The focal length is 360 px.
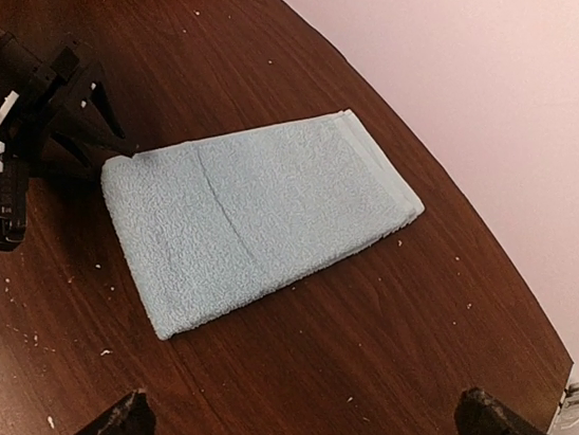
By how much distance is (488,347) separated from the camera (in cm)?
34.4

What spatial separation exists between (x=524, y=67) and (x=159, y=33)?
44.5 centimetres

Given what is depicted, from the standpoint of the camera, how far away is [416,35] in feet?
1.35

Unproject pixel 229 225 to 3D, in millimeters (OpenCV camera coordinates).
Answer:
(-49, 7, 292)

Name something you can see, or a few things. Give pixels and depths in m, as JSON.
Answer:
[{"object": "whole towel", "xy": [254, 217], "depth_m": 0.305}]

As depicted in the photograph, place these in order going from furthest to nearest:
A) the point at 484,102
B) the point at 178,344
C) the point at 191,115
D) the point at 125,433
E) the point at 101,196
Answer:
the point at 484,102, the point at 191,115, the point at 101,196, the point at 178,344, the point at 125,433

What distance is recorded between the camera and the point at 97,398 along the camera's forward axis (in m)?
0.20

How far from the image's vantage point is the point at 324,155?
37.0cm

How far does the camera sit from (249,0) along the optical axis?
0.51 meters

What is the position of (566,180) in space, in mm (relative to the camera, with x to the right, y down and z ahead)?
(326, -46, 334)

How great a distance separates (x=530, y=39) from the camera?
0.993 feet

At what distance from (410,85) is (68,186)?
0.43 meters

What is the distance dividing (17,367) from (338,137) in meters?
0.38

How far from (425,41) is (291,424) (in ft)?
1.49

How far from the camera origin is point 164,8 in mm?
427

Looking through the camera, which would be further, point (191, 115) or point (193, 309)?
point (191, 115)

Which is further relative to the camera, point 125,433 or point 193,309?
point 193,309

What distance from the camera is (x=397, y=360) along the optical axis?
11.86 inches
